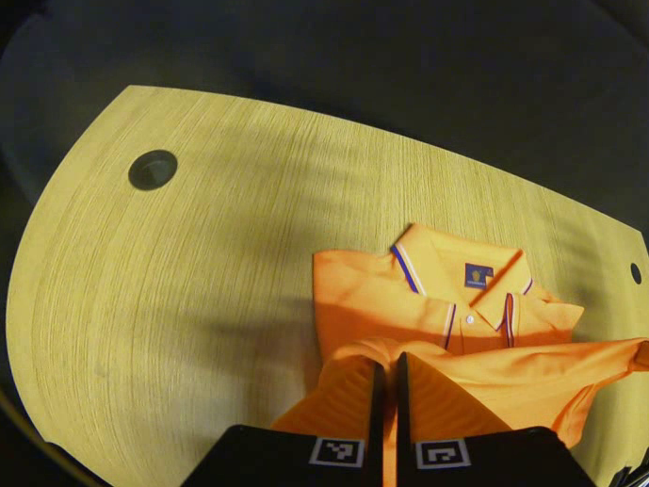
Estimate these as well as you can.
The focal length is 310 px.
Prompt: Camera-to-pale wooden table @ [165, 310] range in centimeters? Format: JSON
Response: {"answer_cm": 25}

Prompt: Can you tell how far point [378, 112] is from the camera in centimeters? Format: JSON
Response: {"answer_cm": 36}

Prompt: What's the distance between the hem @ [523, 371] and point [485, 88] in centimeters? Format: JSON
Response: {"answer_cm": 35}

